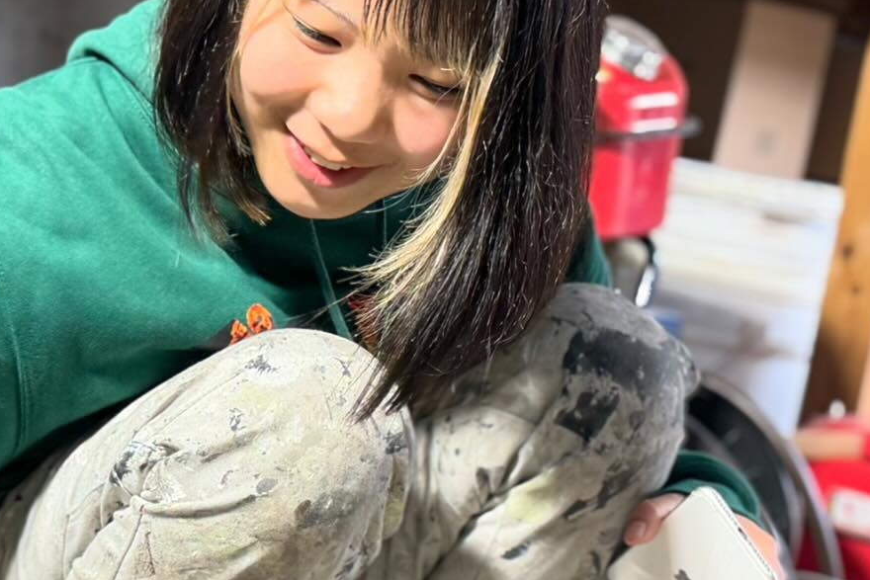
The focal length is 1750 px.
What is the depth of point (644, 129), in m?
1.762
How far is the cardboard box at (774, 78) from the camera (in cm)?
260.4
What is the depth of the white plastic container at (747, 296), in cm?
218.6
